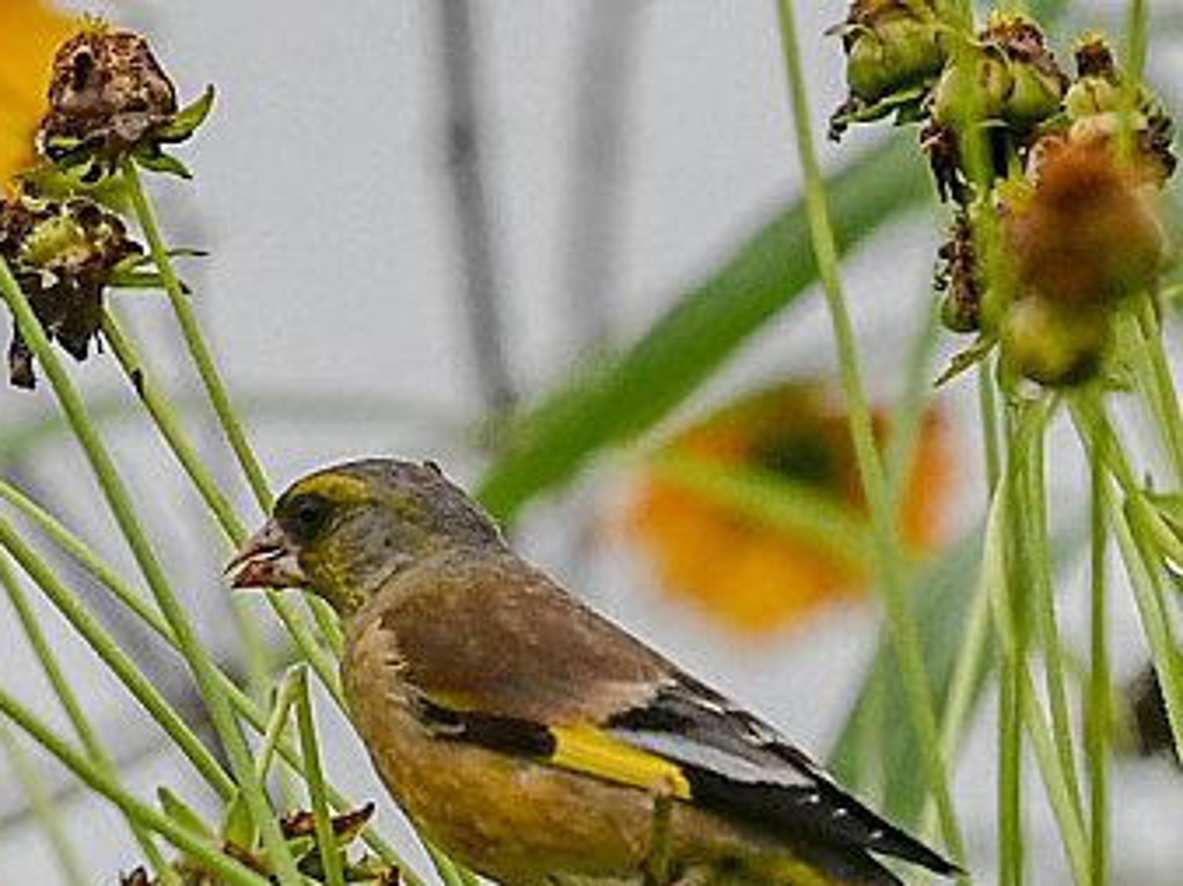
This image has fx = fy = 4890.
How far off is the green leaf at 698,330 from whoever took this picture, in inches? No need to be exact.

29

